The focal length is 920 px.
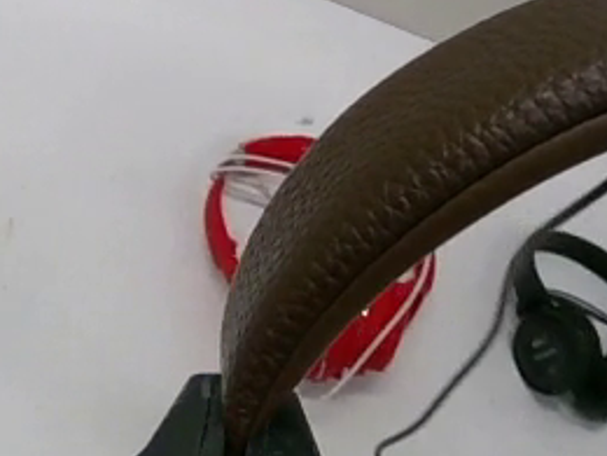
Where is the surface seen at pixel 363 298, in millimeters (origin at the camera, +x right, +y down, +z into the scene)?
(7, 9, 110)

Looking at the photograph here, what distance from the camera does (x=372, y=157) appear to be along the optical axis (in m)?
0.110

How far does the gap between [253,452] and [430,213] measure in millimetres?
36

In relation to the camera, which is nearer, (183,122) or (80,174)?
(80,174)

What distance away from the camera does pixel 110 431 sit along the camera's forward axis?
1.833 ft

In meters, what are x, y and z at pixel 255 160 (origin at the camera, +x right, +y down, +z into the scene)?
(-0.036, -0.049, 0.680)

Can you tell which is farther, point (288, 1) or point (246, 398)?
point (288, 1)

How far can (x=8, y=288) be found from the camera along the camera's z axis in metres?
0.576

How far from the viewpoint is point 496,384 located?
27.91 inches

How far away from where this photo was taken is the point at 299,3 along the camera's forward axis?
2.702 feet

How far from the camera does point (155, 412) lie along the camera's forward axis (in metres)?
0.554

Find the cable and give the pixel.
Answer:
(470,363)

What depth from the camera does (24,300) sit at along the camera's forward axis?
1.893 feet

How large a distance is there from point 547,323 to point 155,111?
338 mm

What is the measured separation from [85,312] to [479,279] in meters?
0.331

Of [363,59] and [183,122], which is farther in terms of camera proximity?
[363,59]

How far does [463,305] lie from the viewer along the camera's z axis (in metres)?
0.734

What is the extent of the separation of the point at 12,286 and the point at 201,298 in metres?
0.128
